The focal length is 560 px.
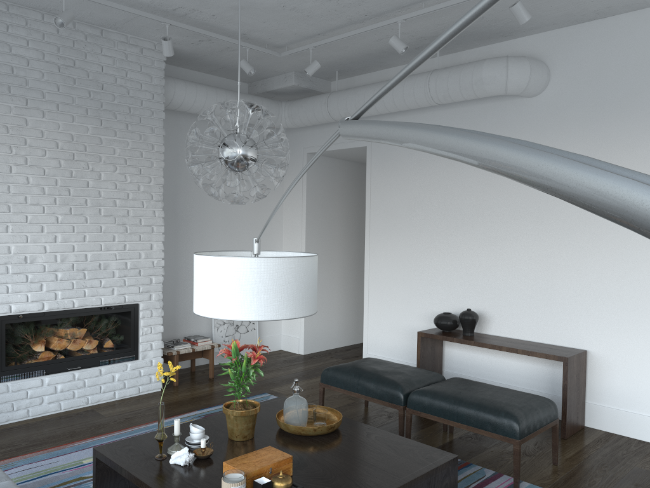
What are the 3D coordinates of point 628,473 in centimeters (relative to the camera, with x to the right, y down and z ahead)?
(196, 148, 364)

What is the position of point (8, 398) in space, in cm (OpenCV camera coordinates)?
(-244, 119, 434)

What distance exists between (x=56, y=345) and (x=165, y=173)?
82.4 inches

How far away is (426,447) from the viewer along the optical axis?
299 cm

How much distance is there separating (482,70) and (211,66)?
2829 millimetres

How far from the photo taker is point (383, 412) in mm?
4779

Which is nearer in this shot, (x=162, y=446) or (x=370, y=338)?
(x=162, y=446)

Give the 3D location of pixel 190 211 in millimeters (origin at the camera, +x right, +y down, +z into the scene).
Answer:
(-1459, -355, 6119)

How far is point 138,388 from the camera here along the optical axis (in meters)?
5.11

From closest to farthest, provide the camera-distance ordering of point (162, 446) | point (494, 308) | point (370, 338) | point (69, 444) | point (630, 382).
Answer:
point (162, 446) → point (69, 444) → point (630, 382) → point (494, 308) → point (370, 338)

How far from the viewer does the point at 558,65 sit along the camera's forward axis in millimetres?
4645

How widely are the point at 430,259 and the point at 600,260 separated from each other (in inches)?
62.6

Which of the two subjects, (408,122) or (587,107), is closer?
(408,122)

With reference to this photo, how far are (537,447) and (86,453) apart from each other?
3161 mm

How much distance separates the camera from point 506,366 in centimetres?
500

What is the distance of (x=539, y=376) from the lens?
4783 mm

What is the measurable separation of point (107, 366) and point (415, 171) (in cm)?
341

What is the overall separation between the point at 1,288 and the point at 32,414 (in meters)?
1.04

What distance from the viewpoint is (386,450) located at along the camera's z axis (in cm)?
293

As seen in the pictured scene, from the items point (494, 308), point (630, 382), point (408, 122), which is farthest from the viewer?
point (494, 308)

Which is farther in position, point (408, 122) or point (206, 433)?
point (206, 433)

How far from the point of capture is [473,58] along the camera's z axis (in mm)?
5190

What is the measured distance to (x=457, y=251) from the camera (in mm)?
5331
